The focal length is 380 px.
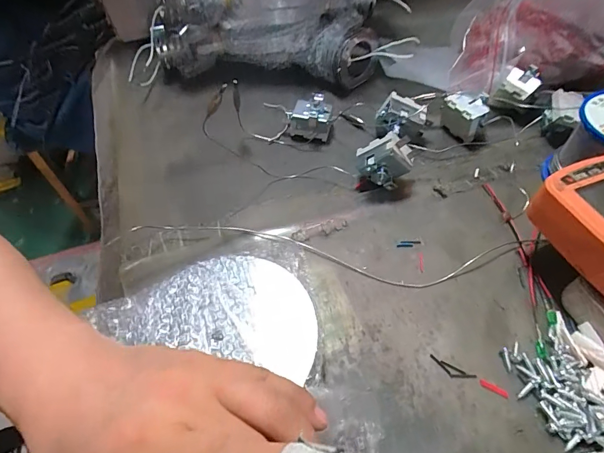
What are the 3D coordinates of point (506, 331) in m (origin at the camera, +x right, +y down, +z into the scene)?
(0.129, 0.066, 0.237)

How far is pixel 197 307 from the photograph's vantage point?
0.237m

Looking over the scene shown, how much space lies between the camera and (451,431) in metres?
0.206

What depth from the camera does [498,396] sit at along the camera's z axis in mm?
214

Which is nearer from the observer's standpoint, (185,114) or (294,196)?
(294,196)

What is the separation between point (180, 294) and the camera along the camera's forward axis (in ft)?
0.806

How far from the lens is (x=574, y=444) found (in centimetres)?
19.7

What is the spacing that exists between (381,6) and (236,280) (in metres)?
0.399

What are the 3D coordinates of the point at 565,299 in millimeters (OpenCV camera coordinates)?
(166, 46, 237)

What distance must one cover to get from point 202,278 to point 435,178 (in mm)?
204

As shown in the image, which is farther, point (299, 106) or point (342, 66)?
point (342, 66)

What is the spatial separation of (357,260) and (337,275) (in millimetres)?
19

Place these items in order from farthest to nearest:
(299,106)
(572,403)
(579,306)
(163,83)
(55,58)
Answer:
(55,58) → (163,83) → (299,106) → (579,306) → (572,403)

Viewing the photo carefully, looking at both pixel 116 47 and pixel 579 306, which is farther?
pixel 116 47

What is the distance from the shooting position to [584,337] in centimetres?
22.2

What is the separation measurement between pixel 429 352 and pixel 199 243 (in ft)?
0.594

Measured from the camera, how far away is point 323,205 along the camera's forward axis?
30.7cm

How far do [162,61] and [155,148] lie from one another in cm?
12.3

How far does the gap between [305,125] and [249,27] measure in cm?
12.5

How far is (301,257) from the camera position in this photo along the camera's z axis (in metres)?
0.270

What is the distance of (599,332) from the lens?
0.712ft

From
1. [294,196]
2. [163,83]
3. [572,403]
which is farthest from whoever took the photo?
[163,83]

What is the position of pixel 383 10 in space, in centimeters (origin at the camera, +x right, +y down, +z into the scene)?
(10.0, -26.7, 46.4)
